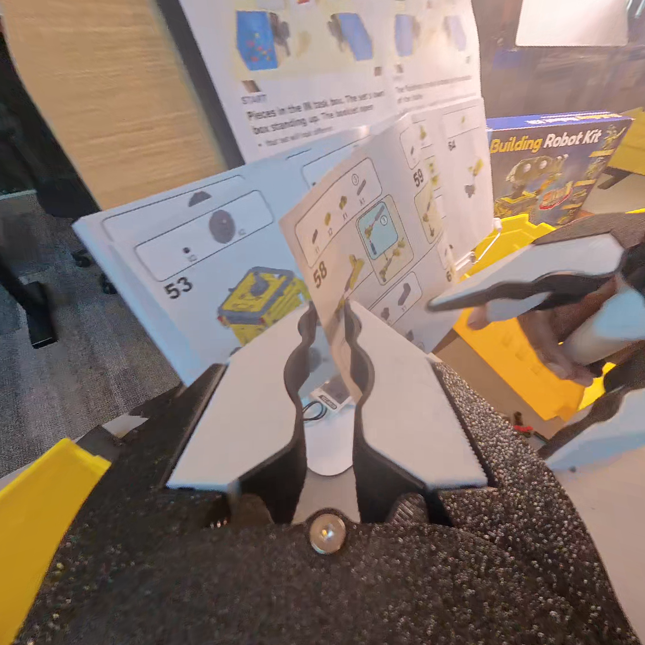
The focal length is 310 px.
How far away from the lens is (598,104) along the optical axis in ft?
1.623

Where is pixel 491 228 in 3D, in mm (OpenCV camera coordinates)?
(185, -102, 337)

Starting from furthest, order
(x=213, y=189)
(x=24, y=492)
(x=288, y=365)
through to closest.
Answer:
(x=24, y=492) → (x=213, y=189) → (x=288, y=365)

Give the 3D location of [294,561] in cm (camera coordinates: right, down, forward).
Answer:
(-0.4, 3.7, 4.7)

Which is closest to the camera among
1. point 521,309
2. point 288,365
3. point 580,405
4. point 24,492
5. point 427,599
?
point 427,599

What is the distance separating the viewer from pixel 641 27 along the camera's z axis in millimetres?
449

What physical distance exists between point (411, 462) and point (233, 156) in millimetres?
175

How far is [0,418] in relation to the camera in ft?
3.849

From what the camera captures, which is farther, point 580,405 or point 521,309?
point 580,405

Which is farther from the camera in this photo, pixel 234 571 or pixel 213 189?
pixel 213 189

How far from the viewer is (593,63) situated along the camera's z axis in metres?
0.470

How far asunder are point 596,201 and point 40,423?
1.782 meters

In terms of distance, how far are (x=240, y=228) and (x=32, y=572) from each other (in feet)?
1.010

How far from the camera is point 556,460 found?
122mm

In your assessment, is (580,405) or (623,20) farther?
(623,20)

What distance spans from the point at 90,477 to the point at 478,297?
0.322 m

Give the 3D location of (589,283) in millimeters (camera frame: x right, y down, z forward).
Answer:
(141, -20, 159)

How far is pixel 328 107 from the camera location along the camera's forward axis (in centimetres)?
20.5

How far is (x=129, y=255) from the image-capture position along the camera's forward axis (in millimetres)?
152

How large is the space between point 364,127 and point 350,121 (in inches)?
0.43

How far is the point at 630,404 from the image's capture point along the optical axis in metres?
0.124

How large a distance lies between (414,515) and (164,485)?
50 millimetres

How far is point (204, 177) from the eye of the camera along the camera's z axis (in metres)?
0.168
